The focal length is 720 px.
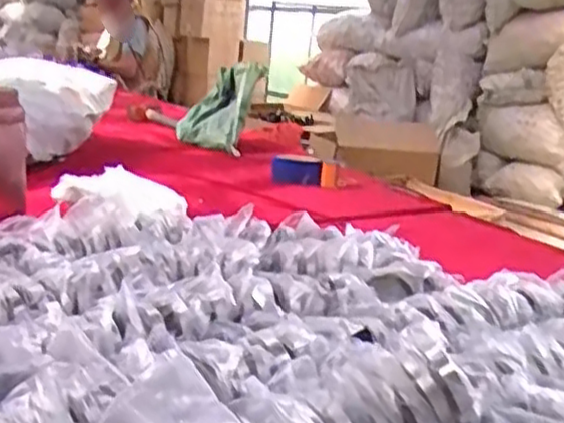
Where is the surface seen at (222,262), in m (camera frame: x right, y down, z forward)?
(-0.072, 0.062, 0.880)

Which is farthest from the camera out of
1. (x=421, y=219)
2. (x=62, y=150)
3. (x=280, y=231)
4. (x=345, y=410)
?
(x=62, y=150)

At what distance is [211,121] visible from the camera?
6.225 ft

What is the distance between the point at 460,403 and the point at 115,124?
1.83m

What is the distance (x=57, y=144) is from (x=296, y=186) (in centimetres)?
53.8

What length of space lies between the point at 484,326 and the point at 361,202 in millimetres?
959

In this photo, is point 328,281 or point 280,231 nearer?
point 328,281

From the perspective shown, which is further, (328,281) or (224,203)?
(224,203)

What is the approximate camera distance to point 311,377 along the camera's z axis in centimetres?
63.6

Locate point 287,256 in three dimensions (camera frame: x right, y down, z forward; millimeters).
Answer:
(6, 58, 936)

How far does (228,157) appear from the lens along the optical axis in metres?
1.74

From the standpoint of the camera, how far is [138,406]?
19.65 inches

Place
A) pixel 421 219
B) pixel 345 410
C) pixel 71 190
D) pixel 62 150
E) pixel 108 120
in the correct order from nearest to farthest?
pixel 345 410 < pixel 71 190 < pixel 421 219 < pixel 62 150 < pixel 108 120

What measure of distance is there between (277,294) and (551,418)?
0.34 m

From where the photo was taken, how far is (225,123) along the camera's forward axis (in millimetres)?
1912

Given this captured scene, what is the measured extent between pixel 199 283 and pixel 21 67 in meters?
1.10

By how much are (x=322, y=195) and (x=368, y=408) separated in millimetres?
1074

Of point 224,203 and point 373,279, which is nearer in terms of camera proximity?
point 373,279

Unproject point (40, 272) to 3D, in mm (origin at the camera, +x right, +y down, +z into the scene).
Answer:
(-276, 69, 817)

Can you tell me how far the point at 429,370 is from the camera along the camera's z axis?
23.36 inches

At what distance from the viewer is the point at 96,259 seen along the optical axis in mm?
819

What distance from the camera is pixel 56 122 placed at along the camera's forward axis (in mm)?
1526

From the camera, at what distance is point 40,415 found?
1.752ft
